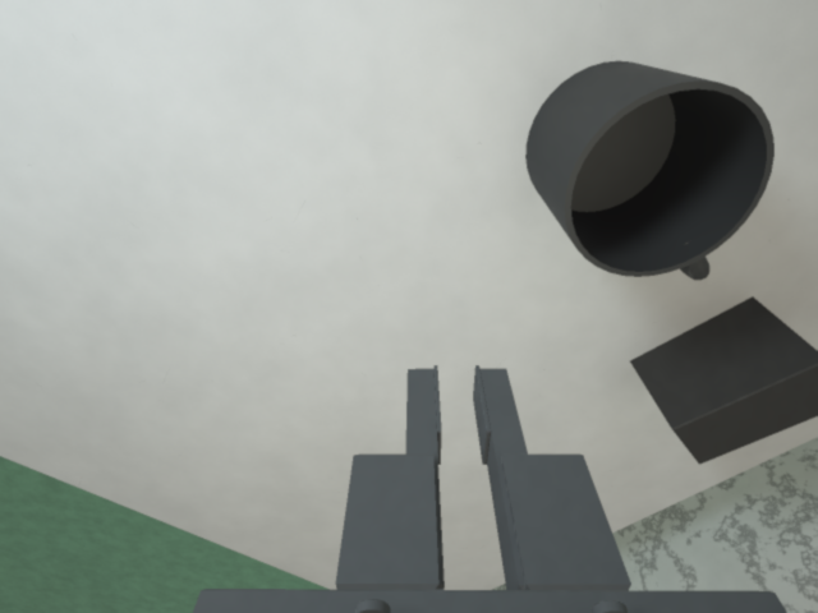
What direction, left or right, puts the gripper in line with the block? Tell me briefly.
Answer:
Right.
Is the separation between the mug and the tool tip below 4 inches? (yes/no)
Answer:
No
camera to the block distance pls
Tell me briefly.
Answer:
About 12.0 inches from the camera.
